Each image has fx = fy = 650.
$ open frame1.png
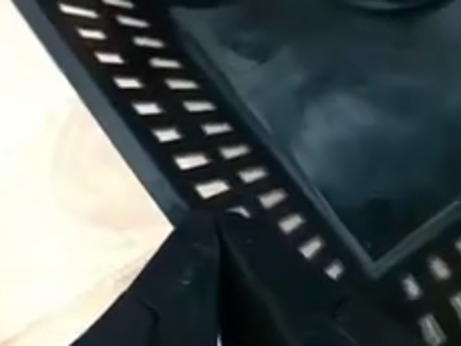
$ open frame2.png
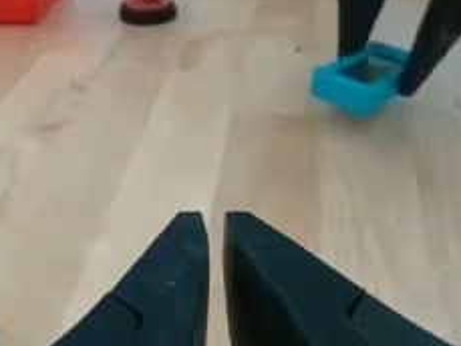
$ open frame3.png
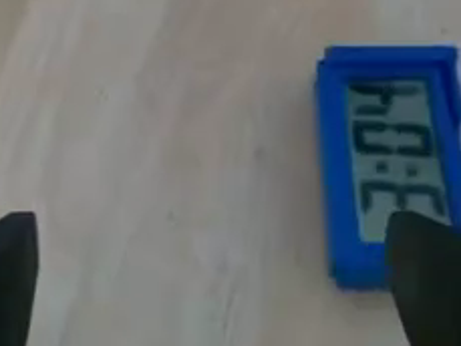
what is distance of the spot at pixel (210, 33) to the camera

201 mm

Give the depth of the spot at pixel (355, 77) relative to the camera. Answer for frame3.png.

176 mm

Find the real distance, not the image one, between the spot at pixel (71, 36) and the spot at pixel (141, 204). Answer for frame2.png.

213 mm

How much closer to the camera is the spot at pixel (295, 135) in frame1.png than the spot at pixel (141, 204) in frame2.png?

144 mm

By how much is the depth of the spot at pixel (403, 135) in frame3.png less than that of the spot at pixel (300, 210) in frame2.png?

137 mm

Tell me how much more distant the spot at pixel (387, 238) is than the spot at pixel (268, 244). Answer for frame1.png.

64 mm

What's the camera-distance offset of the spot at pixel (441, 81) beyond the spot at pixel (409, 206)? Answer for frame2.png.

106 mm

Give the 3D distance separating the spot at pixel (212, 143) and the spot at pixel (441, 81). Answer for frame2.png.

159 mm

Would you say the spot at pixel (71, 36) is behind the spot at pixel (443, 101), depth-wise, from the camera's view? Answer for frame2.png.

yes

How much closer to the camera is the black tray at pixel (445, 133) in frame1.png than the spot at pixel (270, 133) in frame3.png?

30 mm

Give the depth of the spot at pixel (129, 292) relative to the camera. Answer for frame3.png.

165 mm

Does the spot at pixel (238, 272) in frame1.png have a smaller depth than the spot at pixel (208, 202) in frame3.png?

yes

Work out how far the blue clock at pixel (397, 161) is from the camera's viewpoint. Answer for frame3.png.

166 mm

